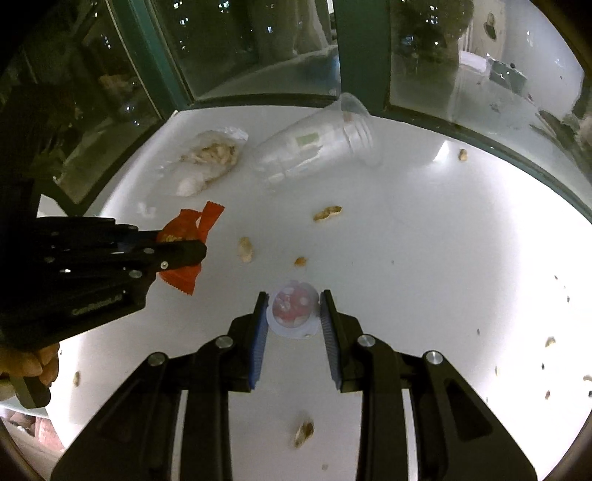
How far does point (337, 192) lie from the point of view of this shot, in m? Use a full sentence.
Point (337, 192) appears at a camera distance of 0.25 metres.
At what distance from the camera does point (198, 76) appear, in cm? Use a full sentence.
In camera coordinates, point (198, 76) has a depth of 41 centimetres.
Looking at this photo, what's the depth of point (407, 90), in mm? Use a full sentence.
Measured from the camera, point (407, 90) is 273 millimetres away.
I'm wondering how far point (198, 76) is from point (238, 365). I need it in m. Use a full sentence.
From point (238, 365) to point (198, 76) it is 0.61 metres.
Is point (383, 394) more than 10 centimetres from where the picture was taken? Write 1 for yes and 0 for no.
0
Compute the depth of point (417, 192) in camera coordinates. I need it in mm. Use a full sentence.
Point (417, 192) has a depth from the camera of 232 millimetres.
